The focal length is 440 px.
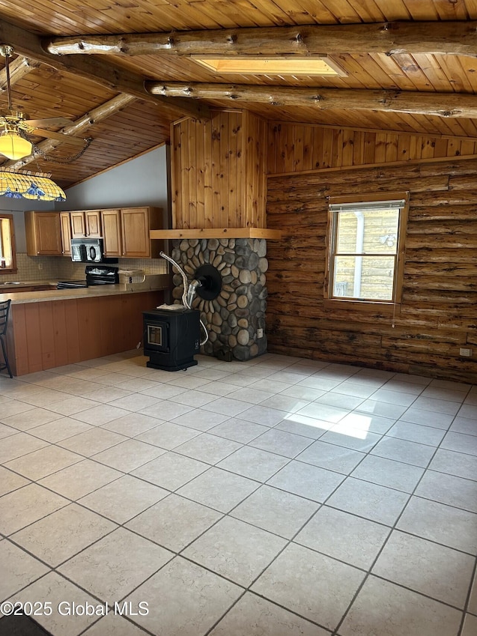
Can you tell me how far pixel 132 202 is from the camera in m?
7.34

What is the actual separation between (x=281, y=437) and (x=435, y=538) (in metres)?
1.41

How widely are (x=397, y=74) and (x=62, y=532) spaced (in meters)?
3.78

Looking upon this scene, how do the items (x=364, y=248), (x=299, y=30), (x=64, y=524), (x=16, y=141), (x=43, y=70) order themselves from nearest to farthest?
(x=64, y=524) < (x=299, y=30) < (x=16, y=141) < (x=43, y=70) < (x=364, y=248)

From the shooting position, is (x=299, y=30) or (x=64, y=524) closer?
(x=64, y=524)

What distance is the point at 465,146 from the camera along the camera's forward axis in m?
4.62

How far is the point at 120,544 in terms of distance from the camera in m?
2.23

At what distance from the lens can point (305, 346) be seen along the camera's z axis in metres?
6.08

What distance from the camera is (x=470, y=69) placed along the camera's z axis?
292 cm

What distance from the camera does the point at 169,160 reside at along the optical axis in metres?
6.92

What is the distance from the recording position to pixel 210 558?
2.14m

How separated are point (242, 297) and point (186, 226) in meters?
1.36

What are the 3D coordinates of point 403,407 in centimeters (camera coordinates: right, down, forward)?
(161, 87, 426)

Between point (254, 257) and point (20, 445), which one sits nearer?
point (20, 445)

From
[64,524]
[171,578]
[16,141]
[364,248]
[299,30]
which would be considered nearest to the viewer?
[171,578]

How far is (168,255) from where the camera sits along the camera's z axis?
277 inches

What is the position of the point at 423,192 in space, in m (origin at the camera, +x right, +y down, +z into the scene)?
(2.11, -1.44, 4.97)

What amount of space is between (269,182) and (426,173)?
6.72 ft

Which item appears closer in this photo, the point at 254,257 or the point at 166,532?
the point at 166,532

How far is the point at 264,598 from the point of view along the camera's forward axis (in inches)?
74.8

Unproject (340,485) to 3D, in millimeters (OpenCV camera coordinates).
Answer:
(658, 1084, 2813)

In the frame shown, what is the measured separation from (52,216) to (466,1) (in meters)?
7.47

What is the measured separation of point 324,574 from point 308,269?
4315mm
